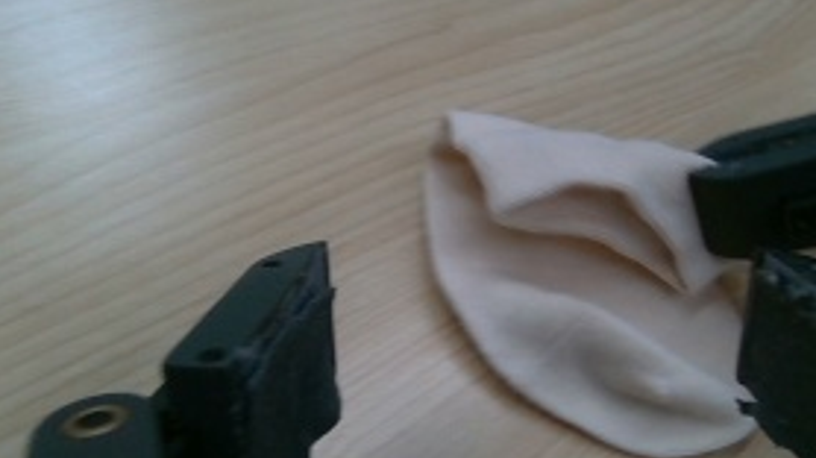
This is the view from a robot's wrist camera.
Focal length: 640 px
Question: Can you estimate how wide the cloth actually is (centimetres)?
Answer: 7.1

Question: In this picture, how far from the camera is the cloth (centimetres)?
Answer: 17.2

